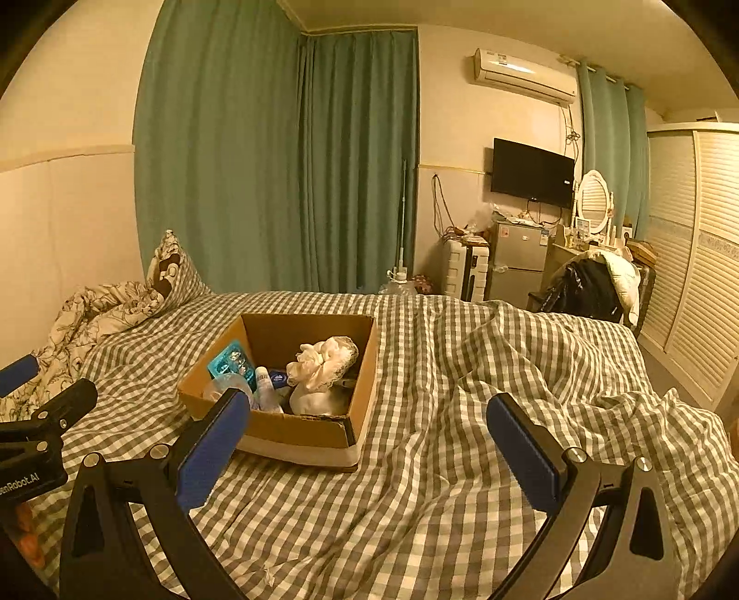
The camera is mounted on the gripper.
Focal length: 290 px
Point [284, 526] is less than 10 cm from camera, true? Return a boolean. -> false
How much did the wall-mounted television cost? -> The photo cannot show its cost.
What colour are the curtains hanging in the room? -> The curtains are green with a bluish tint.
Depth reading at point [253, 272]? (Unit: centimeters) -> 154.1
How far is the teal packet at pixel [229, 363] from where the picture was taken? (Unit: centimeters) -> 36.7
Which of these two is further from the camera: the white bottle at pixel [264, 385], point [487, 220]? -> point [487, 220]
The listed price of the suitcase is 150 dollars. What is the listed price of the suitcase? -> The listed price of the suitcase is 150 dollars.
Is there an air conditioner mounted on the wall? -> Yes, there is.
